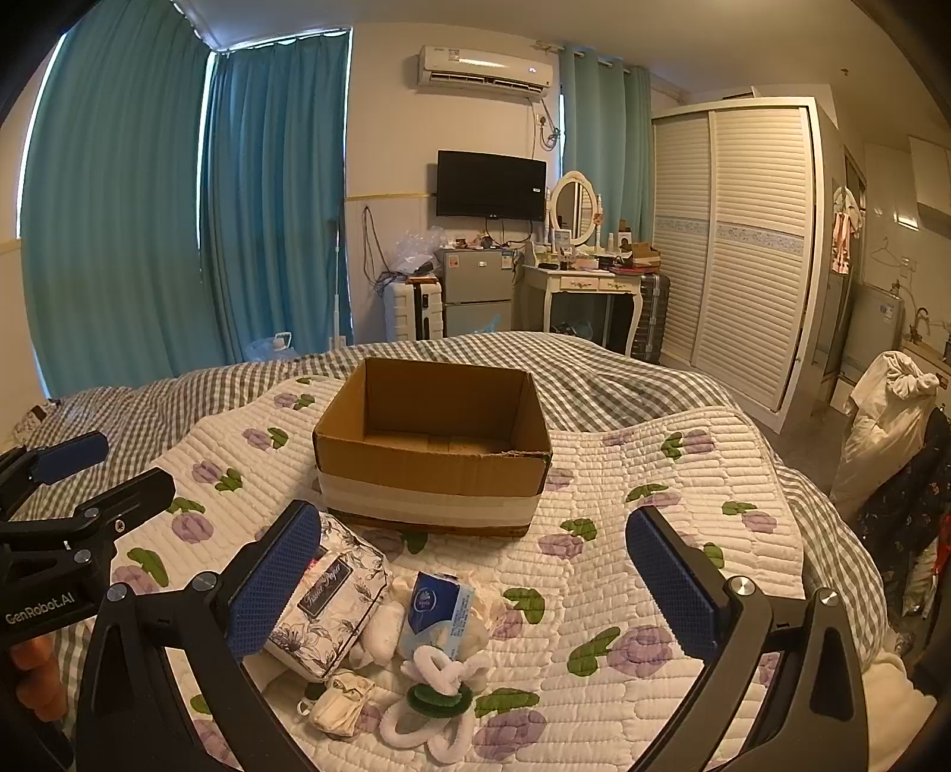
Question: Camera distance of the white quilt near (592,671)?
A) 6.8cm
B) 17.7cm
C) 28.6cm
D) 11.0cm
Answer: B)

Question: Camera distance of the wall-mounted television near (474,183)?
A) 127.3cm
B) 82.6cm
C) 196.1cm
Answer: C)

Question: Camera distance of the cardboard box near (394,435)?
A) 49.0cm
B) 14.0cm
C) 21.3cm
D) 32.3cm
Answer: A)

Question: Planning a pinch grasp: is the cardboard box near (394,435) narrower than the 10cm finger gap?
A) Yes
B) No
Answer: B)

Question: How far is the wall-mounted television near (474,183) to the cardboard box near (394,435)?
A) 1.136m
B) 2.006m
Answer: B)

